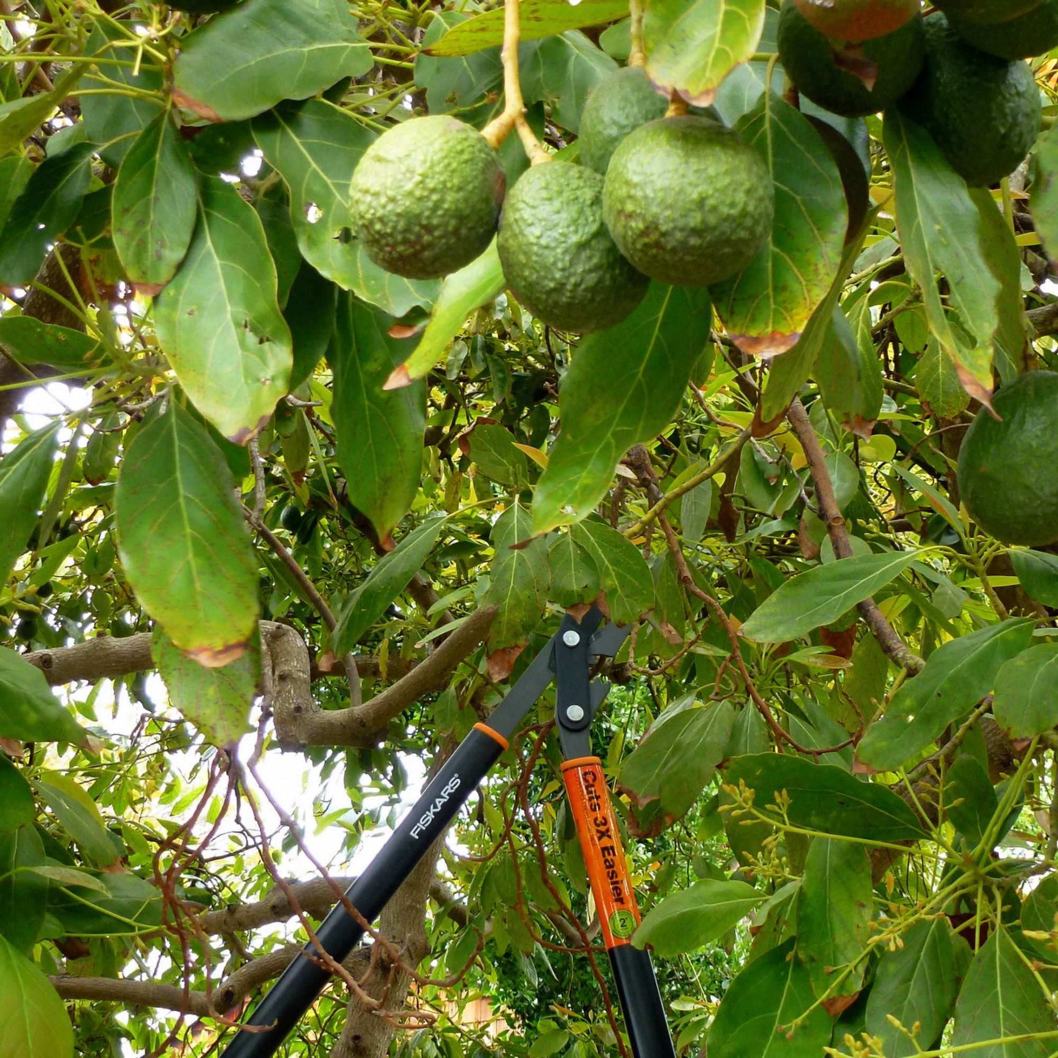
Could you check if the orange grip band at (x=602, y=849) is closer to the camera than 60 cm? No
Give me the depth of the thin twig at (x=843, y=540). It's roughly 132.6 cm from the lens.
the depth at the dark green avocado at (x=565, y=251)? Estimated at 75.1 cm.
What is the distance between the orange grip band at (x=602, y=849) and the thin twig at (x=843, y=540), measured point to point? My estimate is 33.9 cm.
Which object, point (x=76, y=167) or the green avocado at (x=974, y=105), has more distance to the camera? Point (x=76, y=167) is farther.
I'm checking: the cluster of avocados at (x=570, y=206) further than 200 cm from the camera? No
